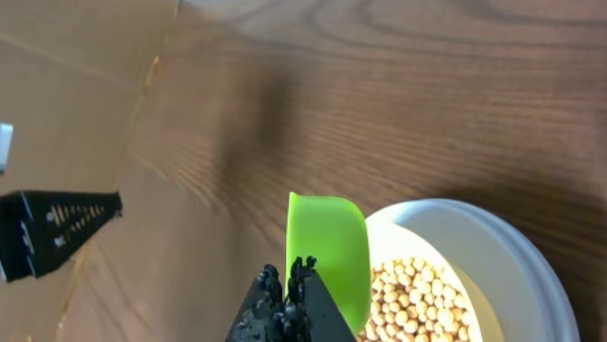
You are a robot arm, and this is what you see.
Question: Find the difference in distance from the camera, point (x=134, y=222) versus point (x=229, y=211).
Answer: Depth-wise, point (x=134, y=222) exceeds point (x=229, y=211) by 22 cm.

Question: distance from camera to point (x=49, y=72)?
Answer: The depth of point (x=49, y=72) is 78 cm.

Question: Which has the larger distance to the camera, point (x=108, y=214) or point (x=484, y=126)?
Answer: As for point (x=108, y=214) and point (x=484, y=126), the farther away is point (x=108, y=214).

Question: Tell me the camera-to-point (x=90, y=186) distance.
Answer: In camera coordinates, point (x=90, y=186) has a depth of 87 cm.

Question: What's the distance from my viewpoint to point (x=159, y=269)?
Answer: From the lens, point (x=159, y=269) is about 60 cm away.

